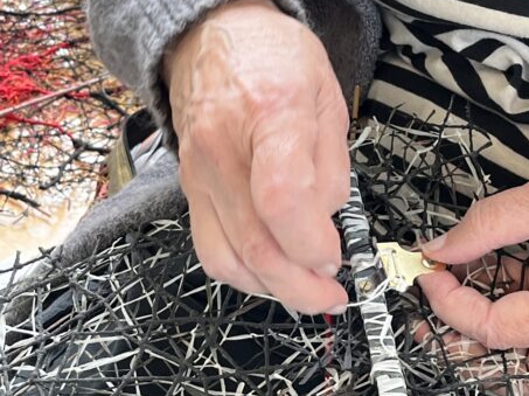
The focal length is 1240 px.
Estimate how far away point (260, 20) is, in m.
0.531
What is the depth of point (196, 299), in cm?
60.6
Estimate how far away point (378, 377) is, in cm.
51.9
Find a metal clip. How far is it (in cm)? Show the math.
Pixel: (404, 265)
Edges: (380, 257), (443, 270)
Size in pixels = √((443 - 380)² + (270 - 257)²) = 64 px
True size ≈ 2.9 cm
Distance from the camera = focal length × true size / size in pixels = 1240 × 2.9 / 64 = 56.2 cm
